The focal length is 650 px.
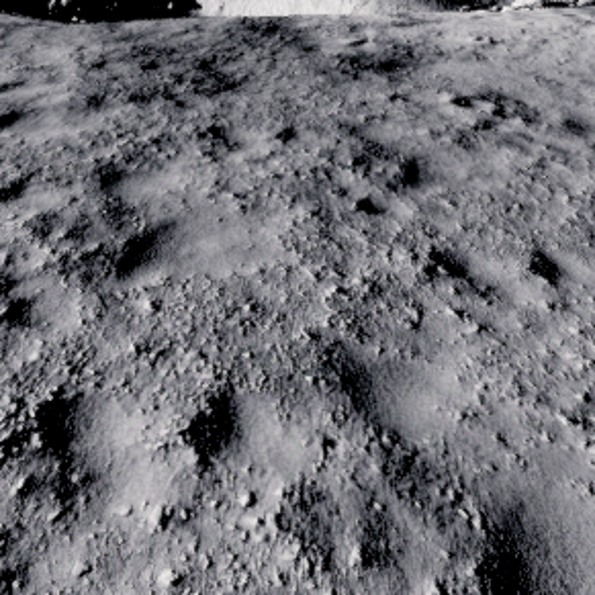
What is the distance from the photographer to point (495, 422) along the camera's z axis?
508 cm

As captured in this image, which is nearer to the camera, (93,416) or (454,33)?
(93,416)

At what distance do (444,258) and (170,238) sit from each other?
2.82 meters

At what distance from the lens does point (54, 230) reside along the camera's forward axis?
648 centimetres

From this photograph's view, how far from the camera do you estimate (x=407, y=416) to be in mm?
4988

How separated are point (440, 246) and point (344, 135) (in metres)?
3.24

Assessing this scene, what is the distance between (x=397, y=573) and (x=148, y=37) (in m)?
12.9

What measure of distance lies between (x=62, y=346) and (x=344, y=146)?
5.56m

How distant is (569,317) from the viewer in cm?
632

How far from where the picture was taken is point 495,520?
4373 mm

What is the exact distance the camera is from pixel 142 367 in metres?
4.99

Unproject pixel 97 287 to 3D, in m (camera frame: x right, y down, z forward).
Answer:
(-1.79, -0.12, 5.76)

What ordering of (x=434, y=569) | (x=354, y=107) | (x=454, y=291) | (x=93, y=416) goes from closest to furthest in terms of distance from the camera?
(x=434, y=569) < (x=93, y=416) < (x=454, y=291) < (x=354, y=107)

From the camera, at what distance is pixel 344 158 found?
8923mm

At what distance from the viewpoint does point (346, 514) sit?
4226 millimetres

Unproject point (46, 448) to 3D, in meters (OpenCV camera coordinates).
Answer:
(-1.60, 0.92, 4.26)

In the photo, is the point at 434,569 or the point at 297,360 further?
the point at 297,360

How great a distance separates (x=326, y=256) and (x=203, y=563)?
3.50 metres

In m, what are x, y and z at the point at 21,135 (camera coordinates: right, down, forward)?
(-3.78, -2.20, 8.37)

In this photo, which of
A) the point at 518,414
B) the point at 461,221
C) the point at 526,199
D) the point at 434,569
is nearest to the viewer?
the point at 434,569

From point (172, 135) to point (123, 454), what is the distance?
5722 mm

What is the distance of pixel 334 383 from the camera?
5151mm

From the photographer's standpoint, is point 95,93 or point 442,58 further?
point 442,58
